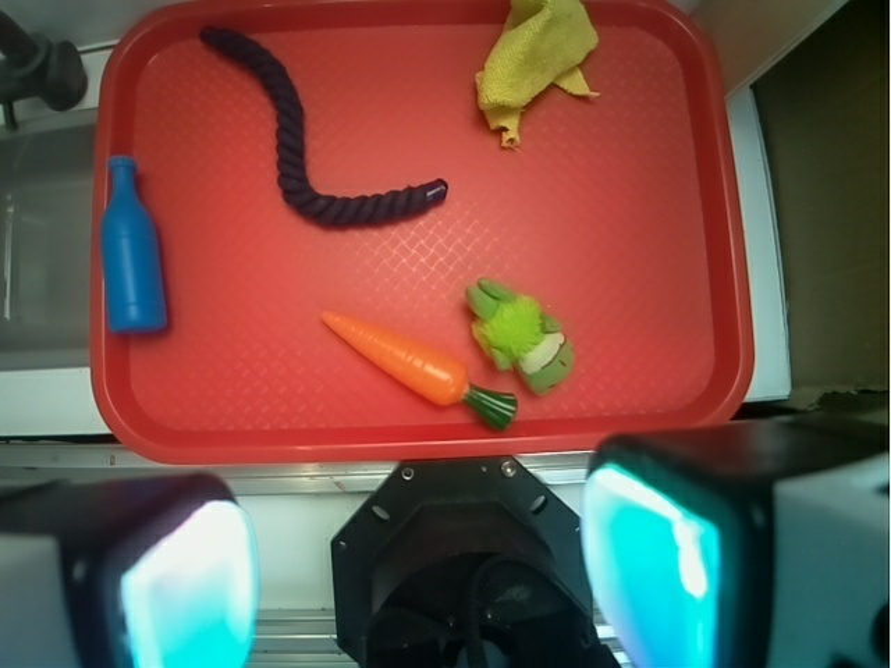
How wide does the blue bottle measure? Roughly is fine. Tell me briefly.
About 3 centimetres.
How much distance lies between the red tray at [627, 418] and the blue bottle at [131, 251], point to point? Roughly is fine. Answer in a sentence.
I'd say 32 centimetres.
